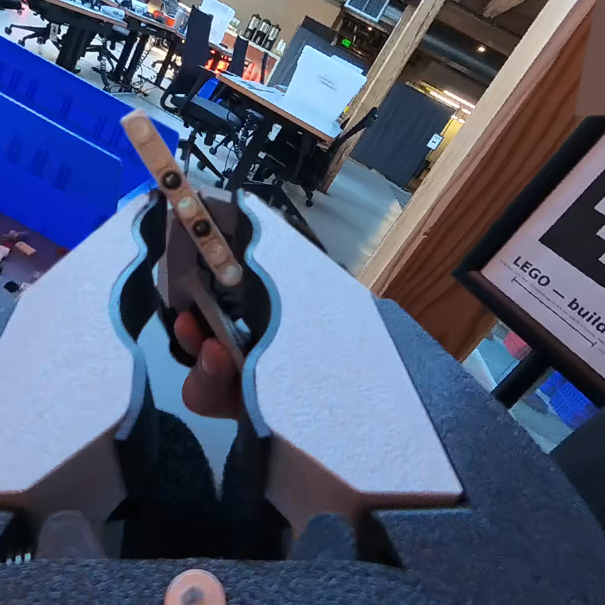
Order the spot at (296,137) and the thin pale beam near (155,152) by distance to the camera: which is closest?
the thin pale beam near (155,152)
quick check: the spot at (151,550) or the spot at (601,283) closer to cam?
the spot at (151,550)
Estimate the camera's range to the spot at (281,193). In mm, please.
3576 mm
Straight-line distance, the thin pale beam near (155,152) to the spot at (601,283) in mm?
553 mm
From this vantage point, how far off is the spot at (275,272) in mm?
104 mm
